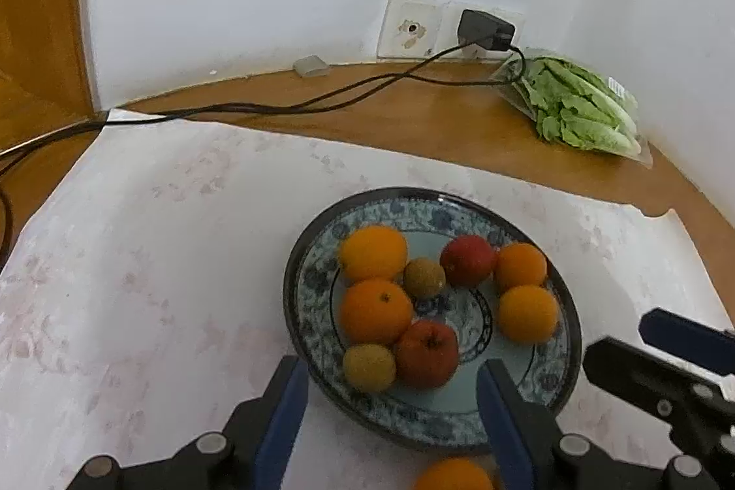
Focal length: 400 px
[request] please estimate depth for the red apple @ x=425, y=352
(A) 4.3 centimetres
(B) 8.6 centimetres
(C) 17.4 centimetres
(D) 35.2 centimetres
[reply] (C) 17.4 centimetres
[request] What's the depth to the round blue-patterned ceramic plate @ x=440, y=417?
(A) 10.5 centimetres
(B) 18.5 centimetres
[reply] (B) 18.5 centimetres
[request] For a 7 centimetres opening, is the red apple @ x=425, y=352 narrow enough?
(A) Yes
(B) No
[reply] (A) Yes
